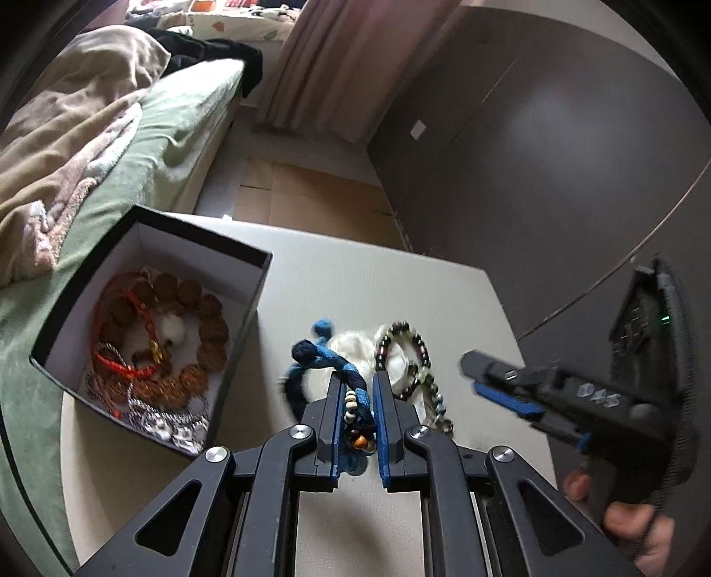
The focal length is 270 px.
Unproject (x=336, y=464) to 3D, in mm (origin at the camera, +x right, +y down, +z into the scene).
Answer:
(-6, 44, 68)

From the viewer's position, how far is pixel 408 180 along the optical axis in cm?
109.9

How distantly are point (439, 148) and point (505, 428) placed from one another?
1.038 m

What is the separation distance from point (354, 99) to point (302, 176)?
22.72 inches

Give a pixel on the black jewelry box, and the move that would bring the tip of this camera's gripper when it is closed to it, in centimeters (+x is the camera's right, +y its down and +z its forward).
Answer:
[249, 311], offset (-5.1, -3.3, -0.7)

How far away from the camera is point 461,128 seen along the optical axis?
2.632 feet

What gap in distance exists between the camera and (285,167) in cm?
105.3

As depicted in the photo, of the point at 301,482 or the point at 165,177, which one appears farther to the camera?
the point at 165,177

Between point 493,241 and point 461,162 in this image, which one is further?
point 461,162

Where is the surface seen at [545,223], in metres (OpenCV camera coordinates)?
(0.480, -0.217, 0.551)

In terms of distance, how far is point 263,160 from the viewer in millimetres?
1018

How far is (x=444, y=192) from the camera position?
0.898 meters

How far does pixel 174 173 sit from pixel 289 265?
0.327m

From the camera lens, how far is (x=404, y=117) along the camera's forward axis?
3.699 ft

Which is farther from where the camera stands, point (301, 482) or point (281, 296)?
point (281, 296)

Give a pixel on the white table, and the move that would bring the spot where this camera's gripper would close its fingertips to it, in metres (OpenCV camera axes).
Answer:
(391, 284), offset (0.033, -0.057, 0.129)

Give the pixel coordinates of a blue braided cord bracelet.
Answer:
(331,362)

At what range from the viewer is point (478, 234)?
760mm

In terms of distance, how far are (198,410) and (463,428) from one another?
20.1 cm

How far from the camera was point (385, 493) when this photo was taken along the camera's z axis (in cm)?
15.1
